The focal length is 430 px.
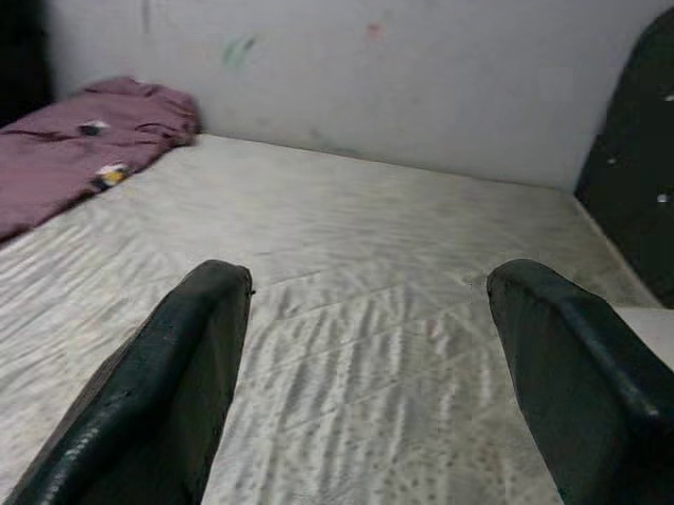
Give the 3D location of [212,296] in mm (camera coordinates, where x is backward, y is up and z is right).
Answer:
(-77, -8, -23)

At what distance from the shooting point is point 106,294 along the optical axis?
0.72 metres

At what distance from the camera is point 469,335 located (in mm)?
720

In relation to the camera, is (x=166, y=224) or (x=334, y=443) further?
(x=166, y=224)

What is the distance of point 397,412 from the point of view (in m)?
0.57

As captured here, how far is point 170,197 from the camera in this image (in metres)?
1.05

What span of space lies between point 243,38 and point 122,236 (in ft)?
2.60

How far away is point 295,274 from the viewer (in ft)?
2.69

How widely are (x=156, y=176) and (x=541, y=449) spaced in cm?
120.9

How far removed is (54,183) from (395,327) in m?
0.87

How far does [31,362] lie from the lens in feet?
1.94

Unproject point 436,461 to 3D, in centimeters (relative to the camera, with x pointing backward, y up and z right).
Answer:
(-51.9, -25.7, 12.1)

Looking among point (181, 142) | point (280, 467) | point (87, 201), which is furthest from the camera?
point (181, 142)

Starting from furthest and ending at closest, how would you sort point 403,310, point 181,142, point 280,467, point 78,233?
1. point 181,142
2. point 78,233
3. point 403,310
4. point 280,467

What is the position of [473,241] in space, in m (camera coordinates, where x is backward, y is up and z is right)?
(-0.991, 0.019, 0.316)

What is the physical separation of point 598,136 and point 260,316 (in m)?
1.09

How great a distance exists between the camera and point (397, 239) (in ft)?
3.18

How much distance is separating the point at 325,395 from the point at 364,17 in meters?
1.09

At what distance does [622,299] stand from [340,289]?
0.57 m

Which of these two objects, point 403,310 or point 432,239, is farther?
point 432,239

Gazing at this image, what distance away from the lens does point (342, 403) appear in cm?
57.7

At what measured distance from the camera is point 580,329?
6.9 centimetres
